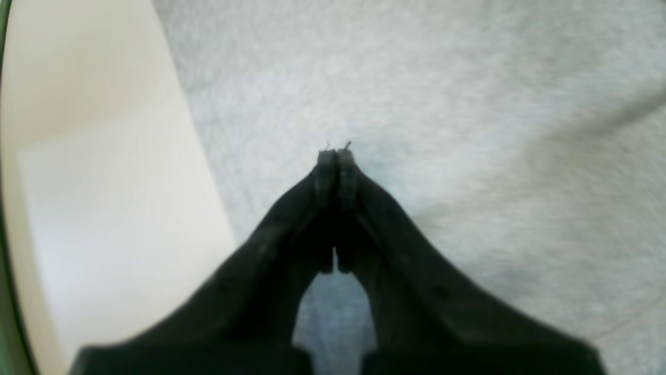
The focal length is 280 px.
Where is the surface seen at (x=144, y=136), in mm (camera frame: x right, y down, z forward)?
(-156, -44, 227)

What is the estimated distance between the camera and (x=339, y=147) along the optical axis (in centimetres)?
19.1

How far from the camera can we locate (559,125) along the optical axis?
16.5 centimetres

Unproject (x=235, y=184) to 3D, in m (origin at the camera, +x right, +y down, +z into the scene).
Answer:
(-0.074, -0.005, 0.204)

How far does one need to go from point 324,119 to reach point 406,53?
70mm

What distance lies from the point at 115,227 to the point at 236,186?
0.109 metres

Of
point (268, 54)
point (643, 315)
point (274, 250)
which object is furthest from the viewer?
point (268, 54)

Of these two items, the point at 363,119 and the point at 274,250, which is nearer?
the point at 274,250

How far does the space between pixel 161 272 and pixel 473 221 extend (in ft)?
0.717

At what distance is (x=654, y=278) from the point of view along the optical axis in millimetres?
153

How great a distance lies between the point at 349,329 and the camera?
17.7 cm

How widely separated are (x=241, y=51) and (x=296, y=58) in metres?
0.046

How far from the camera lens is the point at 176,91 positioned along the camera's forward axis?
0.225 m

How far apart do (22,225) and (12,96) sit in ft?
0.430

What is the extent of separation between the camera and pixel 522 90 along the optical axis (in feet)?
0.568

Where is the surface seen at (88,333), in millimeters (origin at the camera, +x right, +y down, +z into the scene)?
(-192, 110, 214)

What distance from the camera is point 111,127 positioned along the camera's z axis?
0.236m

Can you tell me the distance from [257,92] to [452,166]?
147 millimetres

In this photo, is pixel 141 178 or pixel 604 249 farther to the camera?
pixel 141 178

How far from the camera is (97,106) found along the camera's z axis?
0.242m

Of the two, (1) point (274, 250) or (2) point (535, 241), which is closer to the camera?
(1) point (274, 250)

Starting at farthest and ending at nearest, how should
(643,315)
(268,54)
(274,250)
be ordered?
(268,54)
(643,315)
(274,250)

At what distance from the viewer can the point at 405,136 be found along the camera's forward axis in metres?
0.184
